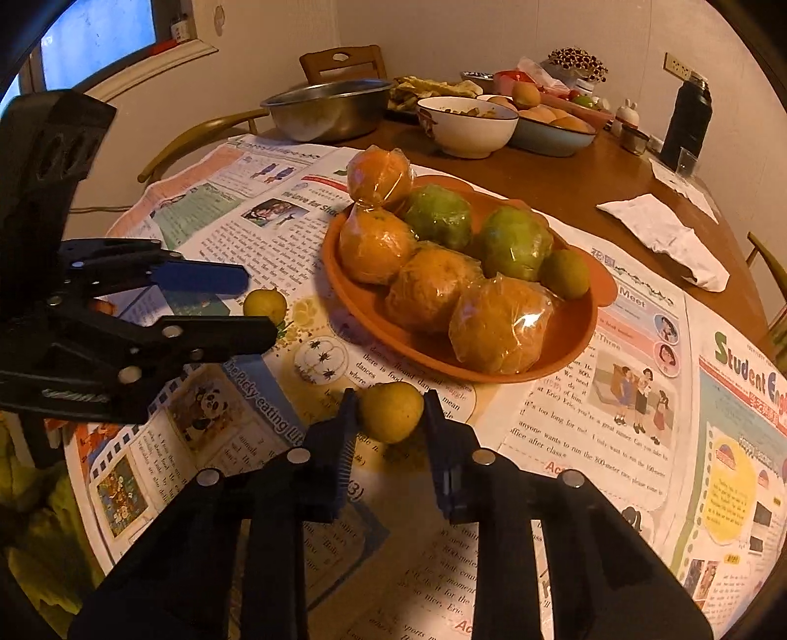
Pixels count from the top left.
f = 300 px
* **true width of the small round yellow-green fruit seen at [392, 407] (mm):** 24
* **camera range to the orange plate (mm):** 126
* **more remote of the steel bowl seen at [343, 110] and the small round yellow-green fruit seen at [392, 407]:** steel bowl
